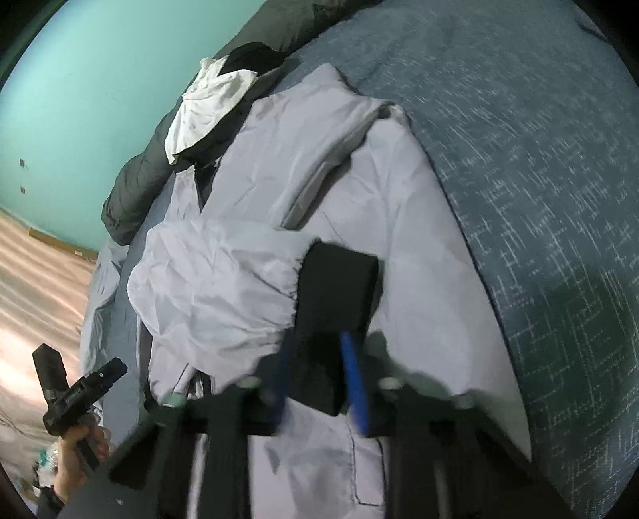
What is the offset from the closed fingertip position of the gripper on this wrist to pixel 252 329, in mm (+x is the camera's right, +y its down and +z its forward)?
(-43, -1, 18)

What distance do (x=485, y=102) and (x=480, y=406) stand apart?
198 millimetres

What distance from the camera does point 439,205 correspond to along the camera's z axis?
0.378ft

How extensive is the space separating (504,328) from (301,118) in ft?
0.778

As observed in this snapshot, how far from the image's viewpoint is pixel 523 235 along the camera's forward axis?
90mm

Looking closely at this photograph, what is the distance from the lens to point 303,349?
12.1cm

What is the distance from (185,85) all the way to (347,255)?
1.200 m

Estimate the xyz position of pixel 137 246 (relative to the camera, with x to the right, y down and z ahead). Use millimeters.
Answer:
(-772, -111, 836)

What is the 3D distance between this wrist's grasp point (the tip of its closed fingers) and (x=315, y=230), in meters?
0.082

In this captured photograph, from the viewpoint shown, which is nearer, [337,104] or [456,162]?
[456,162]

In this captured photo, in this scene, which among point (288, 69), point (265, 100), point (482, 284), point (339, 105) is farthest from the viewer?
point (288, 69)

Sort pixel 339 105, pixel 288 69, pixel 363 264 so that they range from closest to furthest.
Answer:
1. pixel 363 264
2. pixel 339 105
3. pixel 288 69

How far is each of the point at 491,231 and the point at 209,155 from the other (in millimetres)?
500

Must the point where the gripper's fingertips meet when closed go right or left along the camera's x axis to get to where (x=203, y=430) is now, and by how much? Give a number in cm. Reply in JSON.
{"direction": "left", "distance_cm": 3.9}

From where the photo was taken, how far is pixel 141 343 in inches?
12.07

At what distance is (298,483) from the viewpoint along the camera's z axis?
0.096 meters

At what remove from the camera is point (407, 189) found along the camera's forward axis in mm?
128

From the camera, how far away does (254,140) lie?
0.916 ft

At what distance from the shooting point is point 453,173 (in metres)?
0.126

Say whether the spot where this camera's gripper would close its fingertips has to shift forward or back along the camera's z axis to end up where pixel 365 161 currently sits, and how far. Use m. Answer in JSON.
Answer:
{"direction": "forward", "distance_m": 0.036}

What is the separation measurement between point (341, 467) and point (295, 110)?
0.306 metres

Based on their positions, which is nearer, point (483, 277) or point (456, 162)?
point (483, 277)

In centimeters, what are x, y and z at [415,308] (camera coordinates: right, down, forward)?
(4.4, 1.6, 10.5)

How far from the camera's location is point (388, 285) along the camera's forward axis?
0.390 feet

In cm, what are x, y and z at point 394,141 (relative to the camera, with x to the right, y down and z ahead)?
(5.2, -9.0, 14.6)
